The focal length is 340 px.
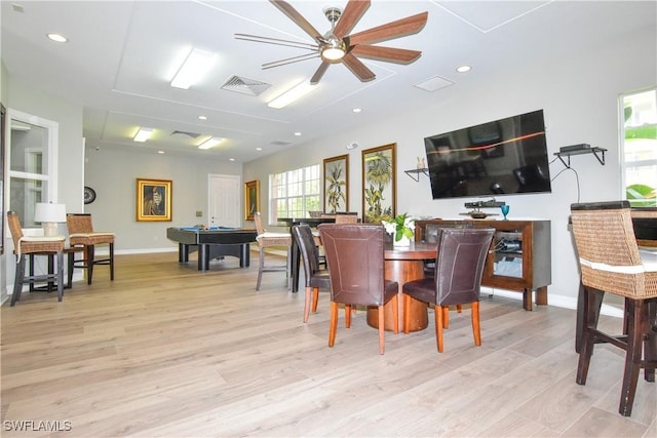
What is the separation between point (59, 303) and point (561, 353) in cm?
478

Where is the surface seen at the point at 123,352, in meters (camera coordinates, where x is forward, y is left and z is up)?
(2.37, 1.43, -0.93)

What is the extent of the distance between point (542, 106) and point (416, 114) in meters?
1.83

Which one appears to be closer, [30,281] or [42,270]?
[30,281]

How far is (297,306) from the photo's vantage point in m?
3.68

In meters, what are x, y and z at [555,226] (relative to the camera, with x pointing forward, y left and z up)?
(3.72, -2.50, -0.08)

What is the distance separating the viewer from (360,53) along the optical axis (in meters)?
2.86

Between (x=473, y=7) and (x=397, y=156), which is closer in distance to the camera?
(x=473, y=7)

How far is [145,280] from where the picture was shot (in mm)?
5137

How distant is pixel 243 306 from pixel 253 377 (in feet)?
5.62

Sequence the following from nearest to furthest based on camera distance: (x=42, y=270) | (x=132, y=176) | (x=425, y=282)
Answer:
1. (x=425, y=282)
2. (x=42, y=270)
3. (x=132, y=176)

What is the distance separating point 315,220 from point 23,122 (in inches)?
160

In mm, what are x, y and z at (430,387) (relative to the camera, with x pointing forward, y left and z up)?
(1889, -569, -937)

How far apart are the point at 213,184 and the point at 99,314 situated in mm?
7410

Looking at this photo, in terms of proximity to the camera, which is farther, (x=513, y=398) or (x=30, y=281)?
(x=30, y=281)

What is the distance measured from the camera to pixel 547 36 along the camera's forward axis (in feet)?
10.6

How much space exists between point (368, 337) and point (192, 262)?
564 centimetres

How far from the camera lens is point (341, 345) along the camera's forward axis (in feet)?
8.29

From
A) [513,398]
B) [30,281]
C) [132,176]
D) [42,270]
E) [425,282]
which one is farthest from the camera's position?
[132,176]

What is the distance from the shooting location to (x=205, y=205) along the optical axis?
401 inches

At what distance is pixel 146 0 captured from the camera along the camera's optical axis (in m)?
2.68

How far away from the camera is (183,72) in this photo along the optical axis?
3947mm

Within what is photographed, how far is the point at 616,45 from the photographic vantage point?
3.27 metres
